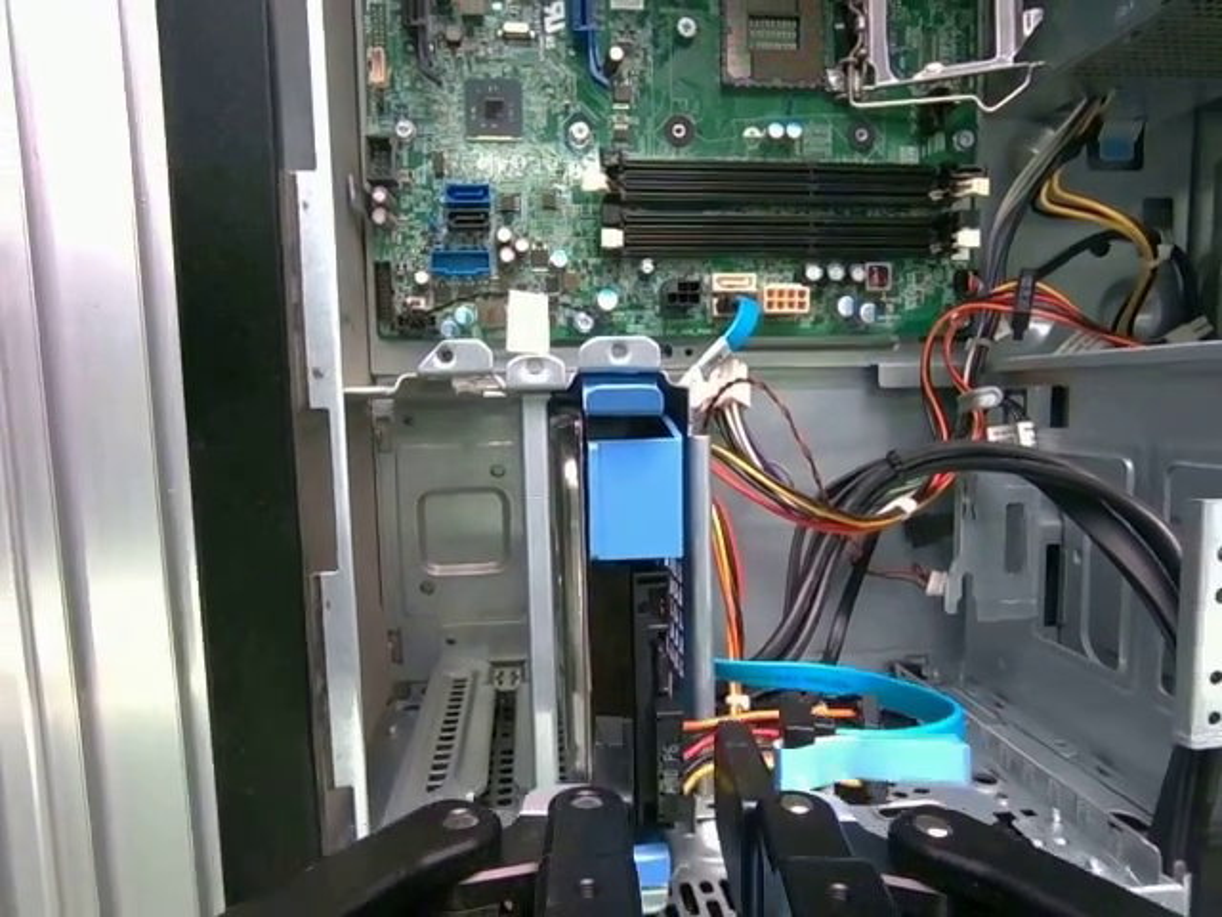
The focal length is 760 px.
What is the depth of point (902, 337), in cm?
33.1
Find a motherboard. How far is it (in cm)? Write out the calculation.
Location: (625, 167)
Edge pixels: (365, 172), (972, 172)
Apparent span = 972 − 365 = 607 px
Real span ≈ 24.4 cm
Distance from the camera = focal length × real span ÷ apparent span = 760 × 24.4 ÷ 607 = 30.6 cm
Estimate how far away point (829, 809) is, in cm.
10.9
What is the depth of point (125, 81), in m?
0.298
